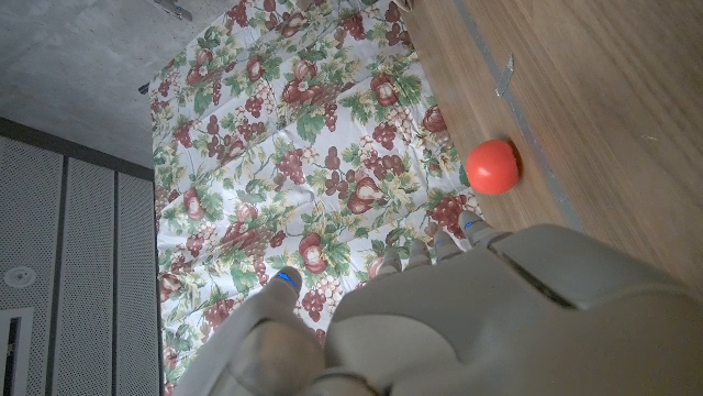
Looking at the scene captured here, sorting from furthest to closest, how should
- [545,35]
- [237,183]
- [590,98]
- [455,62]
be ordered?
[237,183], [455,62], [545,35], [590,98]

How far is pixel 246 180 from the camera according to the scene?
0.676 m

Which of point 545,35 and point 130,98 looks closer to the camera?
point 545,35

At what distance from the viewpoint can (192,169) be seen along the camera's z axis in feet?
2.475

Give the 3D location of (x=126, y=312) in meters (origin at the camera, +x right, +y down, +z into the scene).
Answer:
(-1.074, 0.448, 1.159)

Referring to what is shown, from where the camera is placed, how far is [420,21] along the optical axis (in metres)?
0.507

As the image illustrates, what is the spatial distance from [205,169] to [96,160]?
1.028m

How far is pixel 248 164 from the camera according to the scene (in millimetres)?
677

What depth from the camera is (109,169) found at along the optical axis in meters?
1.294

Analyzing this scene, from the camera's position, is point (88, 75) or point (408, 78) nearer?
point (408, 78)

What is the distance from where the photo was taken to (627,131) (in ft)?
0.496

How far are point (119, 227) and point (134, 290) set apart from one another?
31.6cm

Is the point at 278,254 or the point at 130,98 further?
the point at 130,98

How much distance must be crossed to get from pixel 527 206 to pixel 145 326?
1.612 metres

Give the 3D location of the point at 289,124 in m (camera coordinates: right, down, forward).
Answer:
(-0.171, -0.213, 0.660)

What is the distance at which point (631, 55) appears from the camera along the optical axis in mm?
136

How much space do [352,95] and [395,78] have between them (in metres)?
0.116

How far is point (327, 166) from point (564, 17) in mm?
514

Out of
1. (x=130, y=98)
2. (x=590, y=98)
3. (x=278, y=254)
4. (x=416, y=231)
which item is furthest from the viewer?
(x=130, y=98)

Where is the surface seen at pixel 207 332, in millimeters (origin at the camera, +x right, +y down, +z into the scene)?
(-365, 282, 611)

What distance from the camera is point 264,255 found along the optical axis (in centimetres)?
59.1

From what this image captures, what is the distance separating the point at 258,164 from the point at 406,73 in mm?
447

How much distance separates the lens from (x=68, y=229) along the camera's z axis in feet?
3.588
